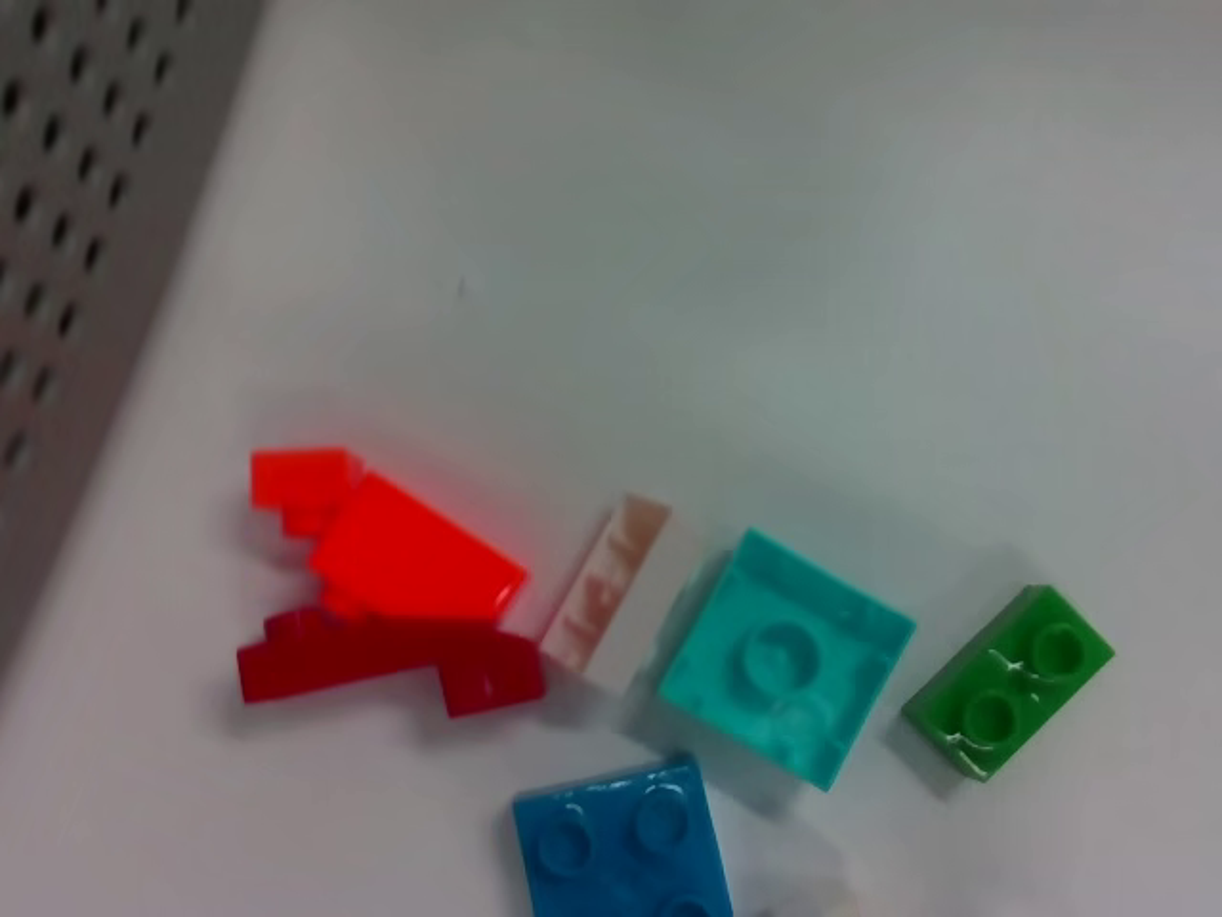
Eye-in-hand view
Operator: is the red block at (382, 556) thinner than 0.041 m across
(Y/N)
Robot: Y
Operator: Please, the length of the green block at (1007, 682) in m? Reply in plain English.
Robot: Along its longest axis, the green block at (1007, 682) measures 0.033 m.
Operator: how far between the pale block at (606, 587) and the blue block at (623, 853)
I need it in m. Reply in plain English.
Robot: The distance separating the pale block at (606, 587) and the blue block at (623, 853) is roughly 0.043 m.
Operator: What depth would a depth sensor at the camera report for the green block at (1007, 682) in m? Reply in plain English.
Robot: The green block at (1007, 682) appears at a camera distance of 0.193 m.
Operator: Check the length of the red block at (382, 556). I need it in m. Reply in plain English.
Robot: Taking its longest dimension, the red block at (382, 556) measures about 0.029 m.
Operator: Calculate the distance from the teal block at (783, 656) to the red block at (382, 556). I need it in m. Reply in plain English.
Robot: The straight-line distance between the teal block at (783, 656) and the red block at (382, 556) is 0.068 m.
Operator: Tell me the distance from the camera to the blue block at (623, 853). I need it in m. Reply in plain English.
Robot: The z-distance from the camera to the blue block at (623, 853) is 0.187 m.
